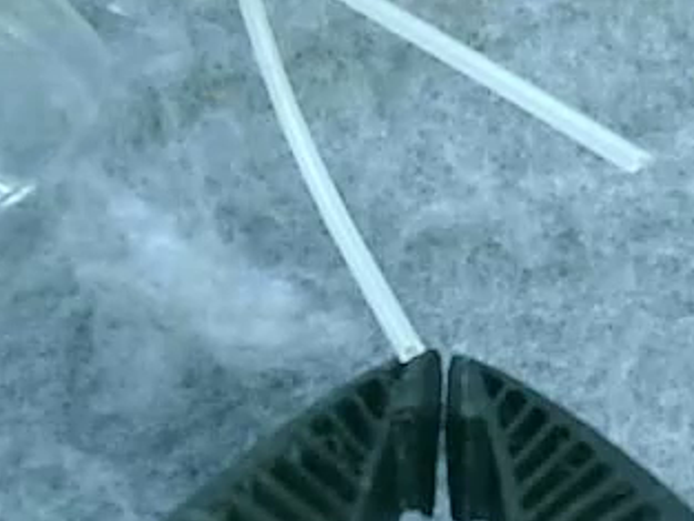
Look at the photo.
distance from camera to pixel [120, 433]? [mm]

148 mm

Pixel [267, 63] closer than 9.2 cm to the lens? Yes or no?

no

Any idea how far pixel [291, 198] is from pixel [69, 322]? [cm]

3.5 cm

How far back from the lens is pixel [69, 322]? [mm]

151 mm

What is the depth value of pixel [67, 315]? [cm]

15.1 cm

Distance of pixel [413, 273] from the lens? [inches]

5.6 in

